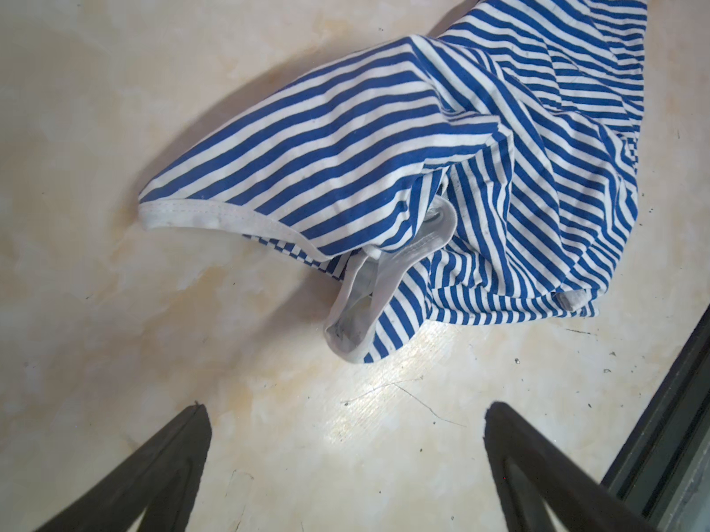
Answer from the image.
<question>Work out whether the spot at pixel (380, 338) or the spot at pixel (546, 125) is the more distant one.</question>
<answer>The spot at pixel (546, 125)</answer>
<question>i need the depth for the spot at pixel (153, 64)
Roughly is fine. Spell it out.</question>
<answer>Sixteen centimetres</answer>
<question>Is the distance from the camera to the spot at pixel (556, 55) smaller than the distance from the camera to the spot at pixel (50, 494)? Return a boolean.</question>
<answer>False</answer>
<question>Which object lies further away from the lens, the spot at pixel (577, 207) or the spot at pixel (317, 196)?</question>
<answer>The spot at pixel (577, 207)</answer>
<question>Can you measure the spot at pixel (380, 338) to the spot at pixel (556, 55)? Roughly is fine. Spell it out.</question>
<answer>Twenty-six centimetres</answer>
